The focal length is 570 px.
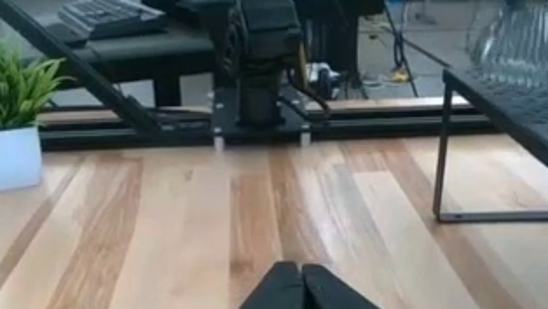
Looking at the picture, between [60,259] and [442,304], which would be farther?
[60,259]

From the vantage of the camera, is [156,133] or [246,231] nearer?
[246,231]

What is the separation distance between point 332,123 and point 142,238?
0.321 metres

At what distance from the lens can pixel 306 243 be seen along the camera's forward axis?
479 mm

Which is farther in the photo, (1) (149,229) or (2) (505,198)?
(2) (505,198)

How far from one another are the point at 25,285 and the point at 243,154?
0.308 metres

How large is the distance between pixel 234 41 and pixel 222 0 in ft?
1.189

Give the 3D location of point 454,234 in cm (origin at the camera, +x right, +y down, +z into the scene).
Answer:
(15.4, 6.9, 48.9)

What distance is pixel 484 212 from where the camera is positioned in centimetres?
52.7

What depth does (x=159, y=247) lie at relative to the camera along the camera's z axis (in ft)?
1.560

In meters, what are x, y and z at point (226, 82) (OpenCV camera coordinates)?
(-0.073, -0.106, 0.859)

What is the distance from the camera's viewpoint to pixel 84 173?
626 millimetres

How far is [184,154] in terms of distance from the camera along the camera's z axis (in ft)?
2.207

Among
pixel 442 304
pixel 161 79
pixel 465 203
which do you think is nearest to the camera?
pixel 442 304

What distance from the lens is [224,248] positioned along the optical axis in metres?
0.471

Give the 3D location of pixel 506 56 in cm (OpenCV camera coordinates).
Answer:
(16.1, -6.7, 40.5)

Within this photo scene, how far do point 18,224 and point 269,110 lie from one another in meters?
0.323

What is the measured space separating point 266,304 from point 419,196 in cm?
50.0

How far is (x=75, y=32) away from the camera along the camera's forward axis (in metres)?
1.018

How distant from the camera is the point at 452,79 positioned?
1.500 feet

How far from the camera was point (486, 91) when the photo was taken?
1.335ft

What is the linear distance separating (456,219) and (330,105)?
0.307 metres

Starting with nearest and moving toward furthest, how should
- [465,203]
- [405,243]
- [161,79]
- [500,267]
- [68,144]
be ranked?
[500,267] → [405,243] → [465,203] → [68,144] → [161,79]
